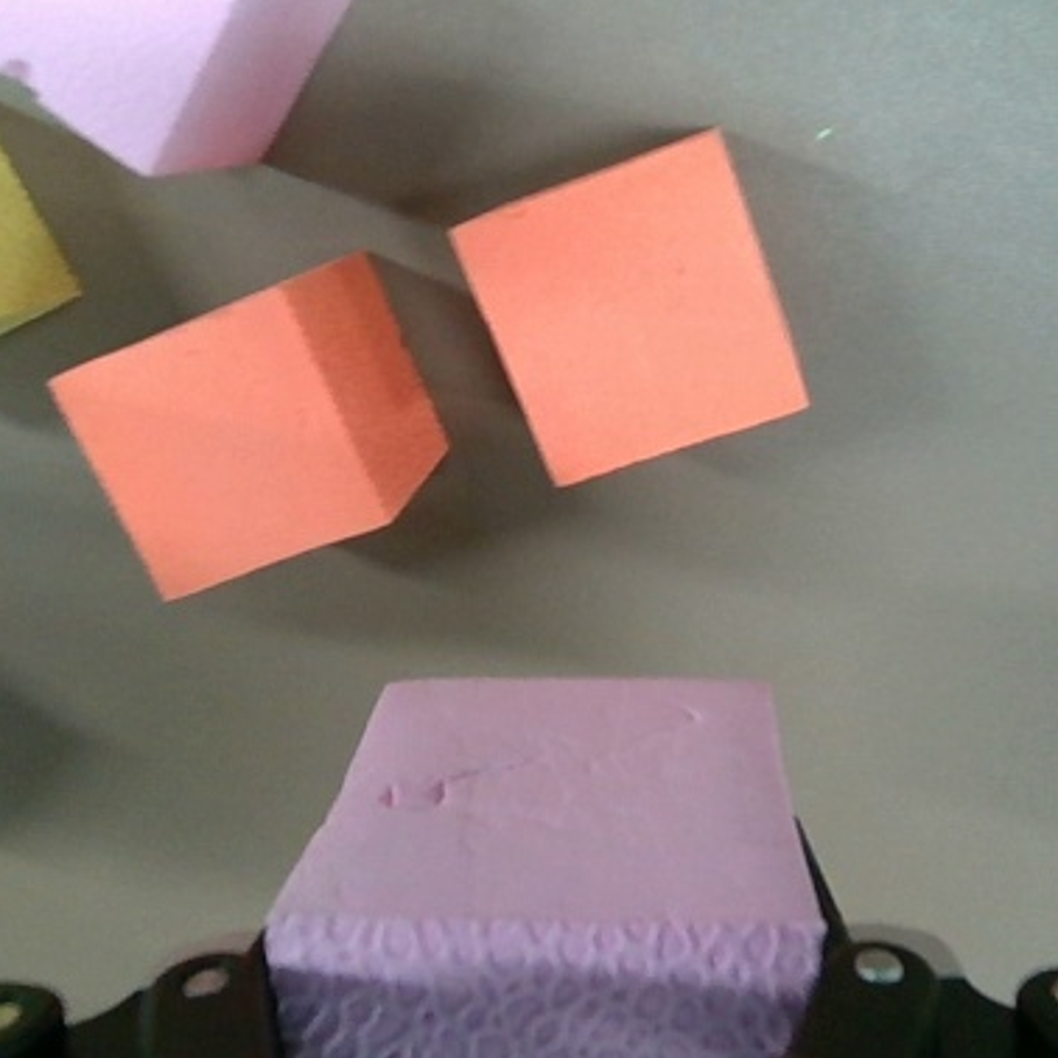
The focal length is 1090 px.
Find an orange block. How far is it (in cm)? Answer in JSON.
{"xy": [625, 292], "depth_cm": 23.3}
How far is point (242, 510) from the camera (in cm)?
25.4
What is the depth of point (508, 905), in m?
0.113
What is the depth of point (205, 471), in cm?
25.2
